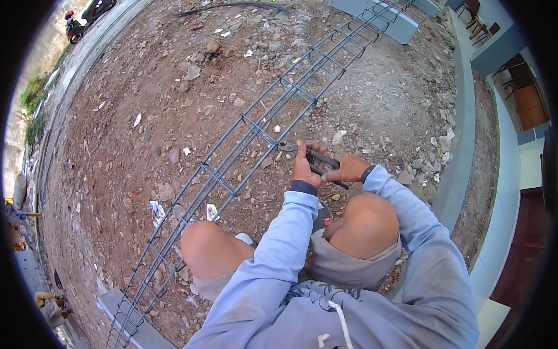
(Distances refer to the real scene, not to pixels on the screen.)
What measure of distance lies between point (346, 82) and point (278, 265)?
0.755 m

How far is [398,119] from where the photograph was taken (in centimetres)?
66.1

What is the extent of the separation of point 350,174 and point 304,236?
17.7 centimetres

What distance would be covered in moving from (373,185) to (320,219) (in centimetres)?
29.4

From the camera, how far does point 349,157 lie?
409 mm

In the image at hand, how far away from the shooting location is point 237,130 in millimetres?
691

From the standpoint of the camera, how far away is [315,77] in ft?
2.310

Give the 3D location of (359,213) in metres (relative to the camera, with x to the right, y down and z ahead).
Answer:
(0.127, 0.061, 0.263)

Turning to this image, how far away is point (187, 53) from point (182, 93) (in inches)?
10.88

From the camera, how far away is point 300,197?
388 mm

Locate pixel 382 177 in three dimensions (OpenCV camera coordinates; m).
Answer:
(0.217, 0.006, 0.335)

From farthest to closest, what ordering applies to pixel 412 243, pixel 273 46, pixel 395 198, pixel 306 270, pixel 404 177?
pixel 273 46, pixel 404 177, pixel 306 270, pixel 395 198, pixel 412 243

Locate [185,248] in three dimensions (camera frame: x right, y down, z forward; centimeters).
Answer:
(-17.2, 13.6, 28.1)

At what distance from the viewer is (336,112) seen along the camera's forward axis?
0.689m

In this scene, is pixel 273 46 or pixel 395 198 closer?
pixel 395 198

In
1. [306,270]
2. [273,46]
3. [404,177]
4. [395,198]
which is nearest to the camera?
[395,198]

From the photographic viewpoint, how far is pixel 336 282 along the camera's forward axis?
0.323 m

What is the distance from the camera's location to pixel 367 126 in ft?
2.205

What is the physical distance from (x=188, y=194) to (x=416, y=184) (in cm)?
98.1

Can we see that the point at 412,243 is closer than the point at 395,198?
Yes

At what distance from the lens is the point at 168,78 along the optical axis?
716 millimetres

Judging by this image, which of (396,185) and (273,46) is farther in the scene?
(273,46)

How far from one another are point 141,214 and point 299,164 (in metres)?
0.755
